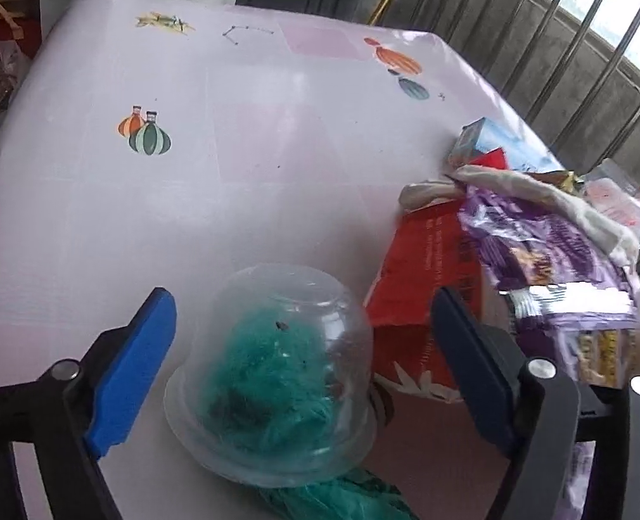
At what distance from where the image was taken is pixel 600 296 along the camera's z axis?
12.3cm

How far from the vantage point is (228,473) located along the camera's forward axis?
118 millimetres

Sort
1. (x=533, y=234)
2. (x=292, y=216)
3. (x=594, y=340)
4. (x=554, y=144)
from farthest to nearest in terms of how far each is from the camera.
(x=554, y=144), (x=292, y=216), (x=533, y=234), (x=594, y=340)

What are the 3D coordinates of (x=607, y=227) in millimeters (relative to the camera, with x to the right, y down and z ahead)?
(159, -10, 172)

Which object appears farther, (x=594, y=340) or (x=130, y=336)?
(x=594, y=340)

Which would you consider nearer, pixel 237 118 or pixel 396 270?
pixel 396 270

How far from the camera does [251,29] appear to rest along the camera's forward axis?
390 mm

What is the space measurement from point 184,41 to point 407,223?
0.290 metres

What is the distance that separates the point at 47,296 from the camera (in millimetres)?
161

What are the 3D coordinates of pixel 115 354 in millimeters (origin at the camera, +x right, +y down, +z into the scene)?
(-46, 23, 79)

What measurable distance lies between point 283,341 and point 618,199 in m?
0.235

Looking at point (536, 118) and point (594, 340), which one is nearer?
point (594, 340)

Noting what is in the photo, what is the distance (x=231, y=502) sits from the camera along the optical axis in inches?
5.62

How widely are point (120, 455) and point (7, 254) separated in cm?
12.1

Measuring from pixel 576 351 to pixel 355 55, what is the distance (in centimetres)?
42.2

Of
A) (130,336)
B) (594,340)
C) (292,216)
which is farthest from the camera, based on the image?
(292,216)

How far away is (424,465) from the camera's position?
0.177 metres

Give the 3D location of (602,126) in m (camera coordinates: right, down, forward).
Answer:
(0.826, -0.339, 0.858)

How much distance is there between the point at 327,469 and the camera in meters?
0.123

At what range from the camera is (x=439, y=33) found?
4.637 ft

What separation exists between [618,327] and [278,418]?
0.418 ft

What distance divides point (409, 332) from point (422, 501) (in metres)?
0.097

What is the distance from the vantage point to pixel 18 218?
0.175m
